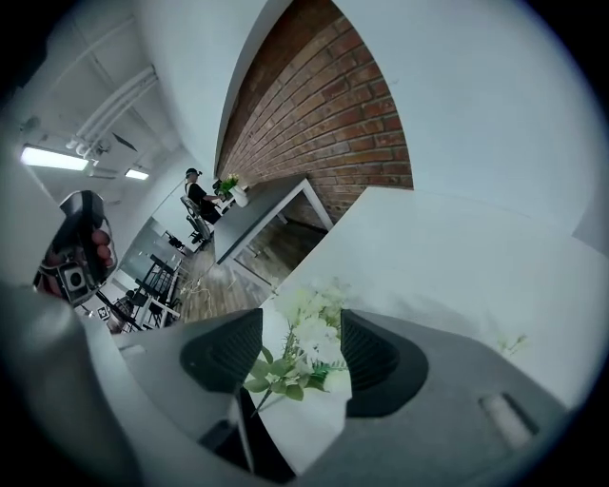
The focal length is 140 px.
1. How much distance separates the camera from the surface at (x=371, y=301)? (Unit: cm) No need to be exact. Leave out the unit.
23
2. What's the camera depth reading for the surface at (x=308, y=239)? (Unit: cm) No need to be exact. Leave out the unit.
177
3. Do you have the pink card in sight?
nope
